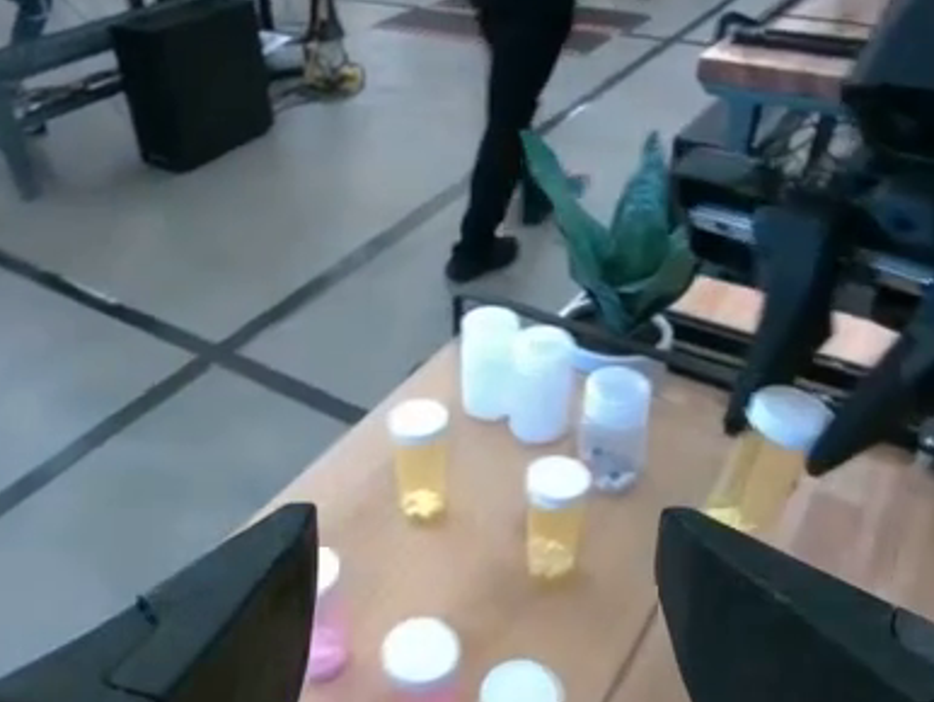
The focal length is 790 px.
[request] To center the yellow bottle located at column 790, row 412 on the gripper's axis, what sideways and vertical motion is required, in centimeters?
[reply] Right: 11 cm and down: 3 cm.
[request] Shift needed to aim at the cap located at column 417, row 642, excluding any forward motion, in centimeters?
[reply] Left: 2 cm and down: 12 cm.
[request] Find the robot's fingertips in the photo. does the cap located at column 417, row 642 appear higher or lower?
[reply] Lower.
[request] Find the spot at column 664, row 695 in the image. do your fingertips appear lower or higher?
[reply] Higher.
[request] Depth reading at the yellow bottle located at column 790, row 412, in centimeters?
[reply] 26 cm.
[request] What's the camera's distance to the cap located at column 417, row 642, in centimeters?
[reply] 28 cm.
